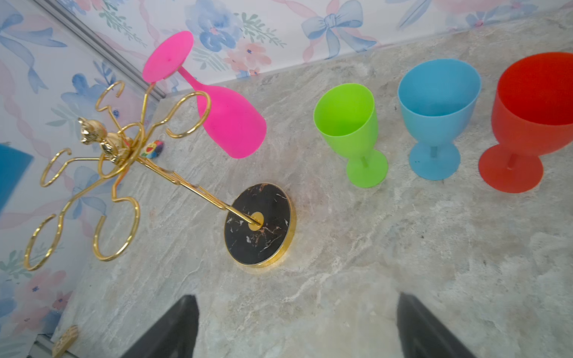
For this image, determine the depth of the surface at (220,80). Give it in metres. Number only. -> 0.816
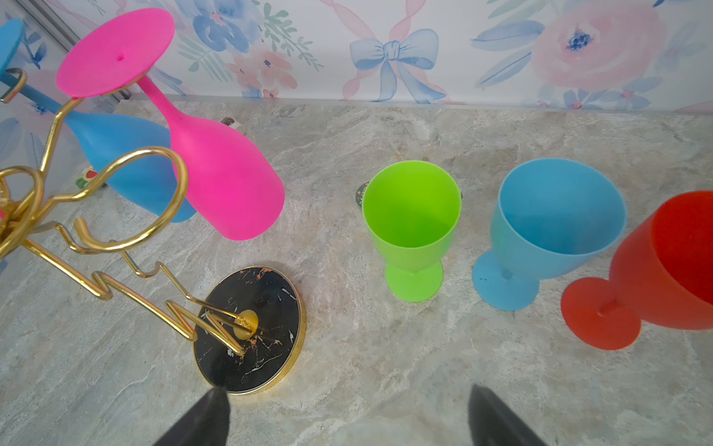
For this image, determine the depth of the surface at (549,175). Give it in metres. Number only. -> 0.263
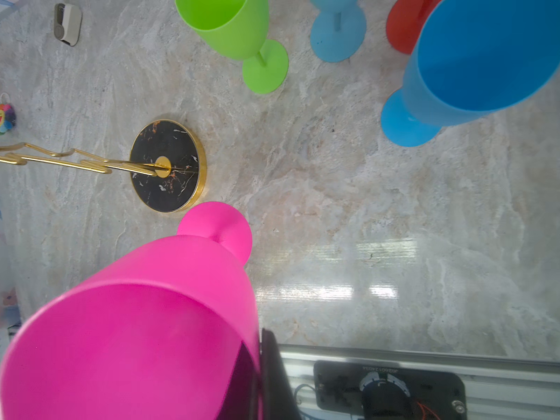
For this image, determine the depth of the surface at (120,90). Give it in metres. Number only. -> 0.435
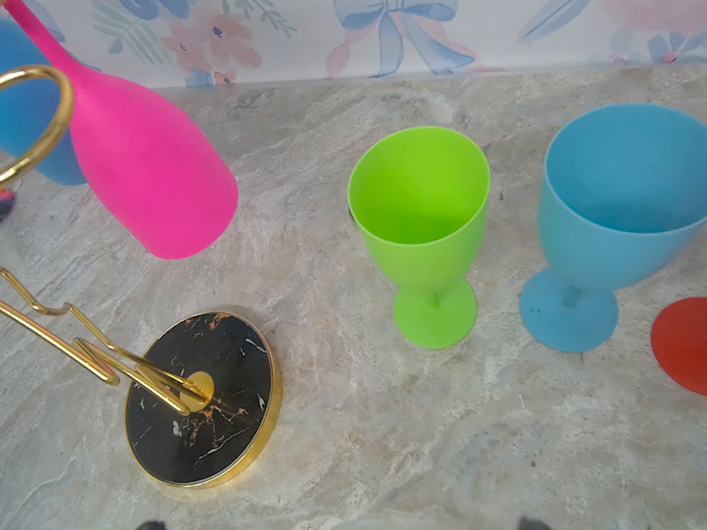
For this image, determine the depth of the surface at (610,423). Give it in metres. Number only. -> 0.323
